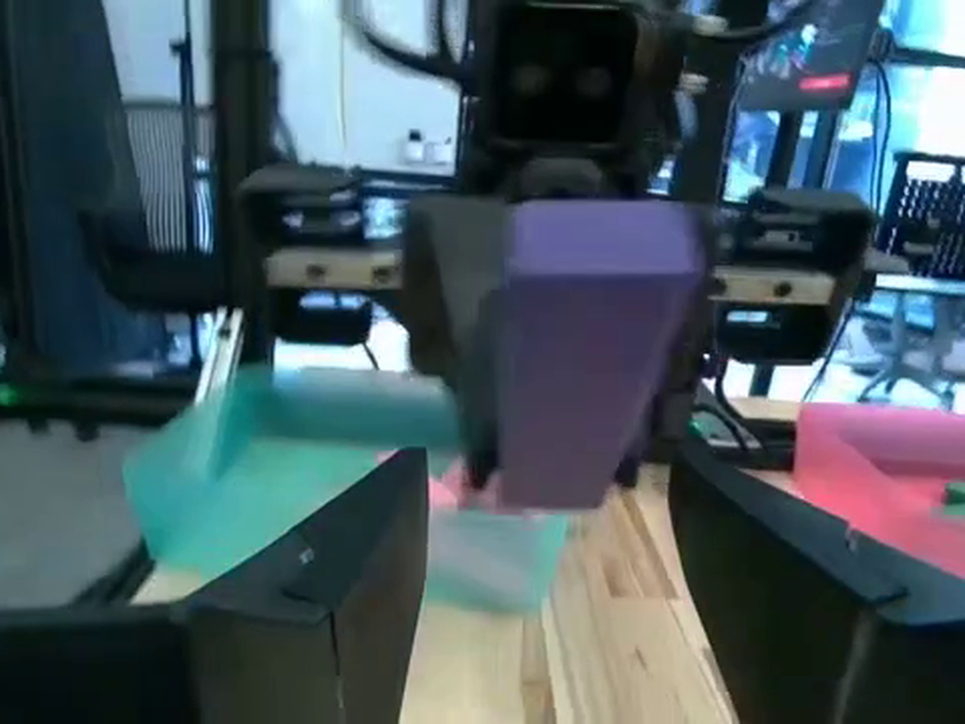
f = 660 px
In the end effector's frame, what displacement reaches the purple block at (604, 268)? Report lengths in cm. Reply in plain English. The move that takes the tool tip to the purple block, in its own frame, is 0.2 centimeters to the right, 3.8 centimeters up and 1.4 centimeters back.
